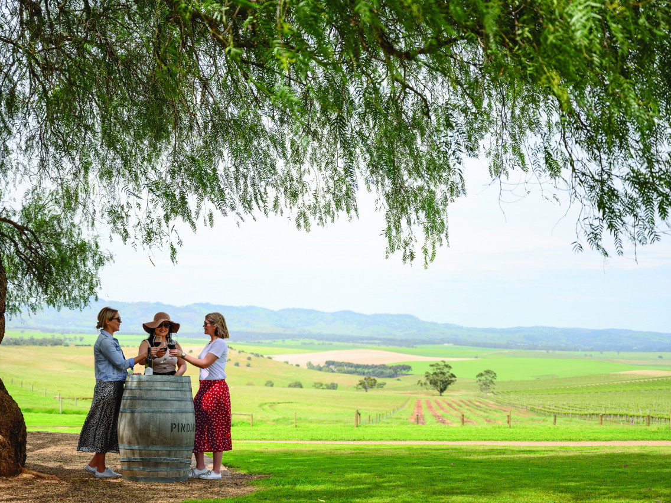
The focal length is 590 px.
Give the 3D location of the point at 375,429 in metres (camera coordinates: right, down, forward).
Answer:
(1.65, 7.29, 24.01)

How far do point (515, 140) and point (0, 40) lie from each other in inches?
236

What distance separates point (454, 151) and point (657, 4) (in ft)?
8.21

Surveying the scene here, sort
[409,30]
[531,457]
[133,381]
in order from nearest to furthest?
[409,30]
[133,381]
[531,457]

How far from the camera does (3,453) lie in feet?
19.0

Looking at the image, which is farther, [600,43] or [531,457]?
[531,457]

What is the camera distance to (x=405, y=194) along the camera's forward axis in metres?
5.93

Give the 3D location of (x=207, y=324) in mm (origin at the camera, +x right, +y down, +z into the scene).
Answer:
(-1374, 783, 6268)

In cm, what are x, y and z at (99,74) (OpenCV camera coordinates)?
(-275, -207, 677)

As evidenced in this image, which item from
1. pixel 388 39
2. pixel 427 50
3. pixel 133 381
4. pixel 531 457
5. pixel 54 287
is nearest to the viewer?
pixel 427 50

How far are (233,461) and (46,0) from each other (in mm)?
6705

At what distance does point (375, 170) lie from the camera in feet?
19.9

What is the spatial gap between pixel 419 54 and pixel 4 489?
5431mm

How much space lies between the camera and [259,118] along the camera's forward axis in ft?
22.1

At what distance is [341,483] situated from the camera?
22.7 feet

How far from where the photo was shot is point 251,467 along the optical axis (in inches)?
322

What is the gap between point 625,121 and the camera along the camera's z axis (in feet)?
13.5

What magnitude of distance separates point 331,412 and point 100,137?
74276 mm

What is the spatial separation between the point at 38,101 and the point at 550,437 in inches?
695

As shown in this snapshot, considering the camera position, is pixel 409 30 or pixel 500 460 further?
pixel 500 460

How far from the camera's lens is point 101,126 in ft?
24.0

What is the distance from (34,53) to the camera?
6.13 metres

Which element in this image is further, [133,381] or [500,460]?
[500,460]
